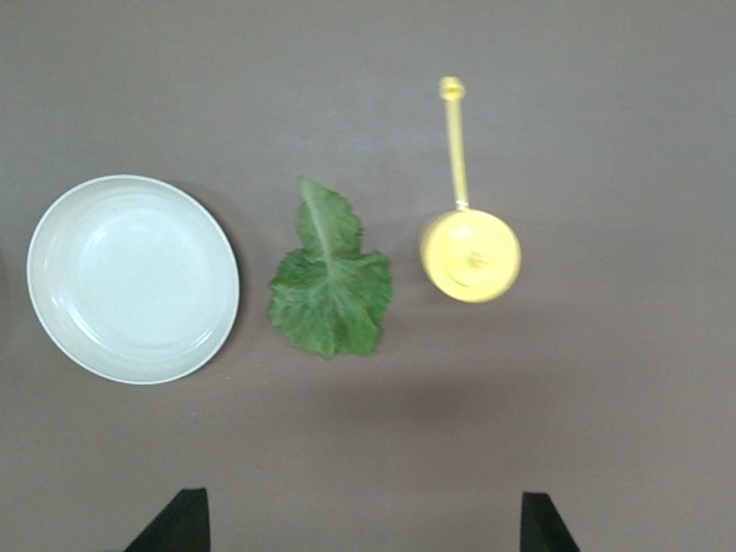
Prompt: Left or right: which way does the green lettuce leaf travel to reach the beige-white plate at column 132, row 278 in this shot?
Response: Left

Prompt: quick one: does the yellow squeeze bottle move right or left to get to the beige-white plate at column 132, row 278?
Response: Left

Prompt: Would the fingertips move past the green lettuce leaf with the gripper advancing 700 millimetres? (yes/no)
Response: Yes

